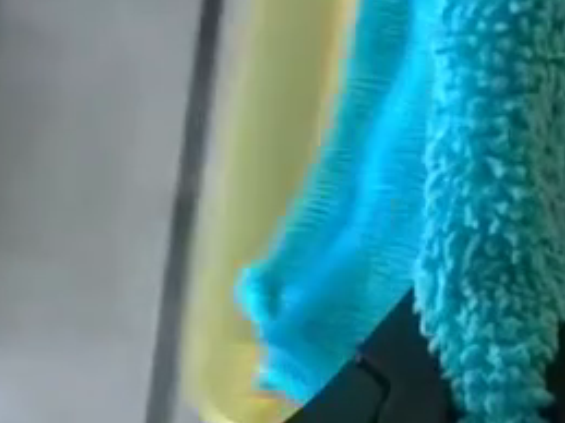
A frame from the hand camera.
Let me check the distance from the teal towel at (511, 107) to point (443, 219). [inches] 0.6 in.
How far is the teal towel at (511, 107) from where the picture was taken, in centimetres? 8.0 cm.
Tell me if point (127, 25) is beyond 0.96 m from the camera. Yes.
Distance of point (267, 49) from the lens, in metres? 0.247 m.
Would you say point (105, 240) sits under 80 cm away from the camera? No.
